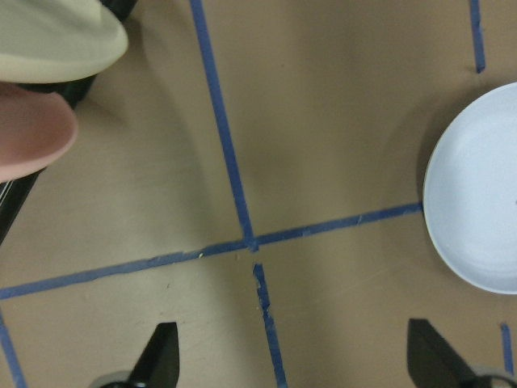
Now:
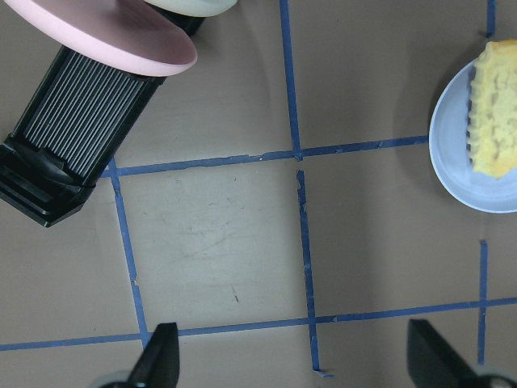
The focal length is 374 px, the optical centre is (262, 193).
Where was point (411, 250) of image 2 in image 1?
hidden
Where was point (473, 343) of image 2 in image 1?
out of view
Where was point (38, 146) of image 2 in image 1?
out of view
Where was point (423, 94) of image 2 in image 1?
[408, 151]
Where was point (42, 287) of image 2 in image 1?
out of view
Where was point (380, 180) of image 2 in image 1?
[366, 265]
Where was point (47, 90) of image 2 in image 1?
out of view
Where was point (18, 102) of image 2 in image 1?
out of view
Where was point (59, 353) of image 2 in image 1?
out of view
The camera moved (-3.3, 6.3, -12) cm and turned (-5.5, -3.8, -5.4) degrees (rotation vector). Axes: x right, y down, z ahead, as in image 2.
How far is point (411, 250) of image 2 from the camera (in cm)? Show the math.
Match in image 1: hidden, so can't triangulate
Depth by eye ≈ 50.9 cm
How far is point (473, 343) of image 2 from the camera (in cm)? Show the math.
Match in image 1: out of view, so can't triangulate
Depth by eye ≈ 54.0 cm
